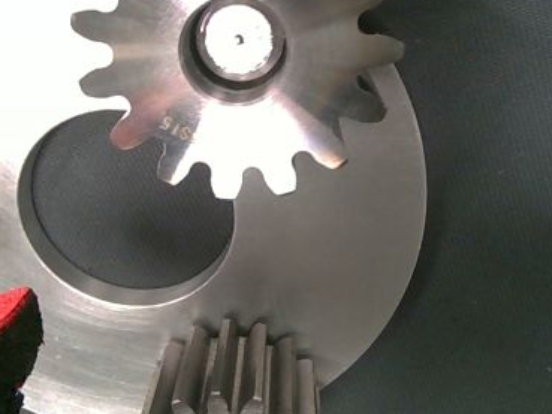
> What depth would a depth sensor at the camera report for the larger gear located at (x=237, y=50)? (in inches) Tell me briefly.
Looking through the camera, the larger gear located at (x=237, y=50) is about 3.5 in away.
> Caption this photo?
Metal gears and a plate with a round hole rest over a dark surface.
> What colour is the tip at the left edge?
Red and black
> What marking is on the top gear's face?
Small digits are marked on its face.
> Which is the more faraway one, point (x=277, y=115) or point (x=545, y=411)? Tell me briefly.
Given point (x=277, y=115) and point (x=545, y=411), the farther one from the lens is point (x=545, y=411).
